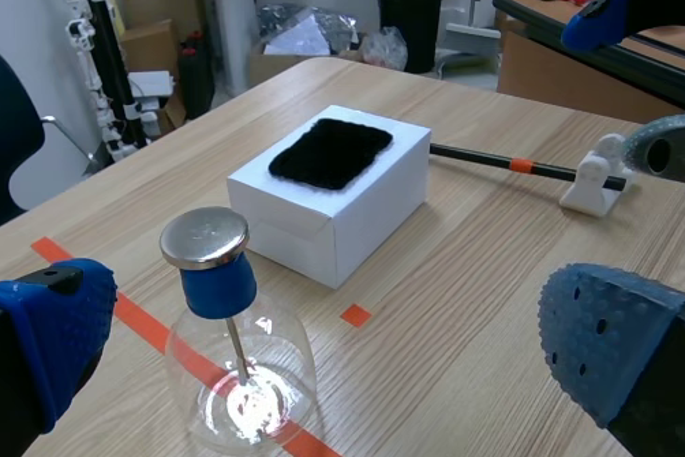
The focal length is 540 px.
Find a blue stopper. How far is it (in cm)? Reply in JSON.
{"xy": [221, 292], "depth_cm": 28.3}
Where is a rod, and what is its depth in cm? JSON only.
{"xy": [527, 167], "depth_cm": 51.0}
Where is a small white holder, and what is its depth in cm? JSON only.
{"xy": [586, 197], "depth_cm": 47.8}
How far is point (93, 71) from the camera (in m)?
1.771
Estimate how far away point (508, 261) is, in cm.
45.8
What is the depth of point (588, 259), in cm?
44.9
